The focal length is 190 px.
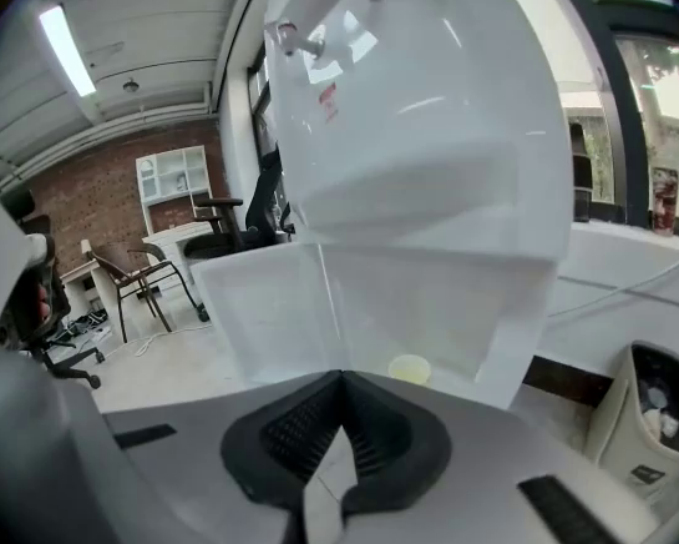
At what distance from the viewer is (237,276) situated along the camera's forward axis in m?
0.343

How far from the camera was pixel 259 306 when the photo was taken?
1.215 feet

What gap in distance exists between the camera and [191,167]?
209.0cm

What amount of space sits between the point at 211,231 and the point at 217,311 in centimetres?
230.2

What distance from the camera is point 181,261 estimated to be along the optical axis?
1972 millimetres

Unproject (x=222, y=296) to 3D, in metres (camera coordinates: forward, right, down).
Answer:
(0.370, -0.254, 0.052)

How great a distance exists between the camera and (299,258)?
30.5 centimetres

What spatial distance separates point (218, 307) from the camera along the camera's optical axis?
0.382 metres

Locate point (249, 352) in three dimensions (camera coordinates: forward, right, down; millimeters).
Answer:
(430, -228, 202)

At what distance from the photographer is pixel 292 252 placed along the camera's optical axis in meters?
0.302

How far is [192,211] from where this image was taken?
232.1 centimetres

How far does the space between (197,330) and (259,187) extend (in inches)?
41.51

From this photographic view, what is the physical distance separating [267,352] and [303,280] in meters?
0.237

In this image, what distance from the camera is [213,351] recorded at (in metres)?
0.713

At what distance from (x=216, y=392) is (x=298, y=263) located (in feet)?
1.850

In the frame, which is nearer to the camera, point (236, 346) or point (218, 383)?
point (236, 346)

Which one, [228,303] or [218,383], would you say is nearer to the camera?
[228,303]

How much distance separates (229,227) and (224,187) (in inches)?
89.63

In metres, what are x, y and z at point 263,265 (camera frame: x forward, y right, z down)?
(0.321, -0.135, -0.012)

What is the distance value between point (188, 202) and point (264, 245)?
7.364 feet
